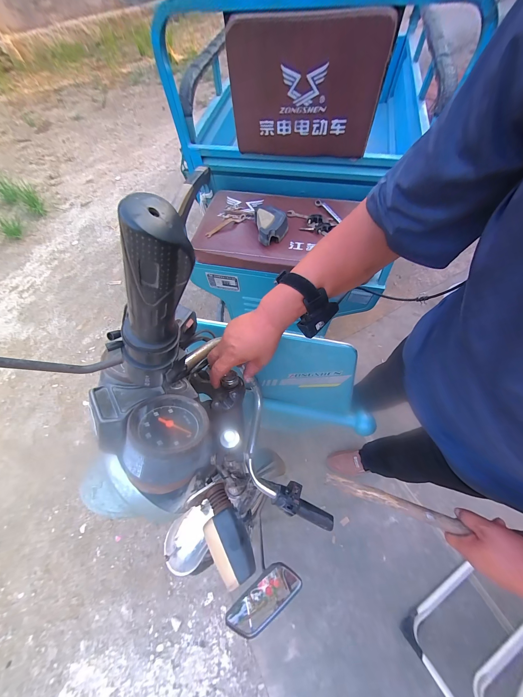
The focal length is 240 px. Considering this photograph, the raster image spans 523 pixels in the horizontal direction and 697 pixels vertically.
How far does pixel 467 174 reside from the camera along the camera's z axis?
0.18 metres

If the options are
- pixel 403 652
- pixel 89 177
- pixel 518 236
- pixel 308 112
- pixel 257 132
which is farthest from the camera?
pixel 89 177

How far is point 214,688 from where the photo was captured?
0.80 m

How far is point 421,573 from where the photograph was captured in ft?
2.89

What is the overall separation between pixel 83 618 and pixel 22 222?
2.44 meters

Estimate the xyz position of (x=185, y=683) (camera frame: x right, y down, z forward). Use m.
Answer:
(-0.256, 1.135, 0.801)

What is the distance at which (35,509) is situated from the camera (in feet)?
3.40

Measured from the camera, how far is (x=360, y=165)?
75.1cm

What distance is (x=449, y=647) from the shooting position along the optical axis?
809mm

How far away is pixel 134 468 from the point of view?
260mm

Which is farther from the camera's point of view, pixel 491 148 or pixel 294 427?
pixel 294 427

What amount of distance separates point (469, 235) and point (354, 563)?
1152mm

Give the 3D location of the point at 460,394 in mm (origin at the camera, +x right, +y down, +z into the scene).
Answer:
(244, 56, 289)

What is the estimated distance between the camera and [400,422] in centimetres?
98.1

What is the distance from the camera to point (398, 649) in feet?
2.67

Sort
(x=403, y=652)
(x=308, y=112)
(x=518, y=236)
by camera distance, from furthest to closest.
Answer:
(x=403, y=652)
(x=308, y=112)
(x=518, y=236)

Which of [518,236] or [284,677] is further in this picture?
[284,677]

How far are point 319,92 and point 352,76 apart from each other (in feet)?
0.26

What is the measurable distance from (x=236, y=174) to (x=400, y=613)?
169.5 cm

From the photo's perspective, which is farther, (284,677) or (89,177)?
(89,177)

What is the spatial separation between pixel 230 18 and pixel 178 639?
1.85m

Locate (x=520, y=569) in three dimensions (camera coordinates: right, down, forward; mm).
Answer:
(326, 279, 298)

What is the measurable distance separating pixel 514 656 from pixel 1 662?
1651 millimetres
